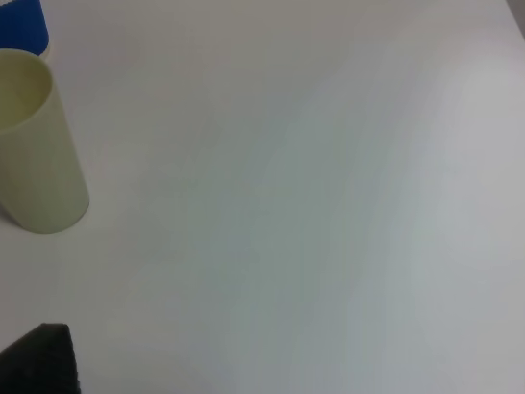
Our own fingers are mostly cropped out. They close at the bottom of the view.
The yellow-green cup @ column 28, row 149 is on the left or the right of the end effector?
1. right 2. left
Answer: 2. left
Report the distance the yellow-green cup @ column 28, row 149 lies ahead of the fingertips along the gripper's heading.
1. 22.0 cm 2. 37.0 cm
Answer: 1. 22.0 cm
